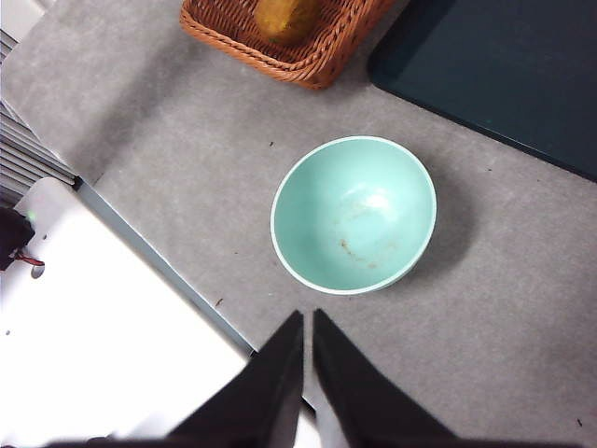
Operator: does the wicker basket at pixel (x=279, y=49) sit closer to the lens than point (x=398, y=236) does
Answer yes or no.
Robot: no
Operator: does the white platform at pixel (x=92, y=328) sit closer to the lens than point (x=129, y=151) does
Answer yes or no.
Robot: yes
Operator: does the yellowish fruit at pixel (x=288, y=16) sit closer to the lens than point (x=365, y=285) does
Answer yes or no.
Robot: no
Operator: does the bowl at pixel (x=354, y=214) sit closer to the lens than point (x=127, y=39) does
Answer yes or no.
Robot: yes
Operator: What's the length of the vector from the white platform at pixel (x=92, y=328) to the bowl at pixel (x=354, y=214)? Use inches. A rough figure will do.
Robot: 11
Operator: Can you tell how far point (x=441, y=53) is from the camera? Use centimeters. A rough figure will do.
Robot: 38
